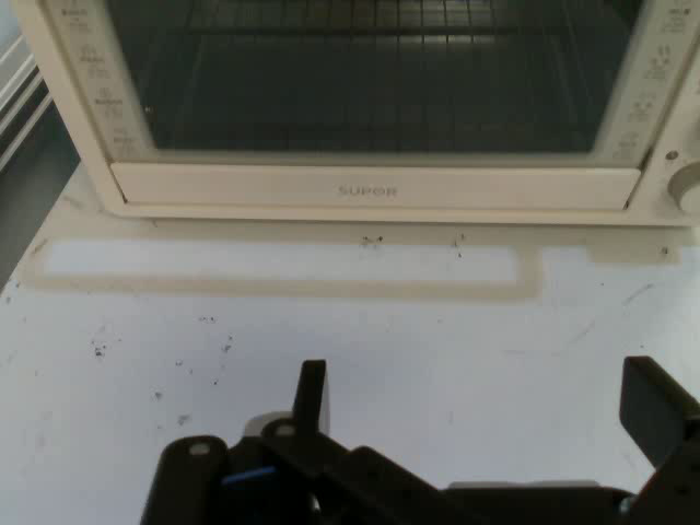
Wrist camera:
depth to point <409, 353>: 45.1cm
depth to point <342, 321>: 47.2cm
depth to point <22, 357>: 46.8cm
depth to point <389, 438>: 41.1cm
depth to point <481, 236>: 51.9cm
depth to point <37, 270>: 52.5cm
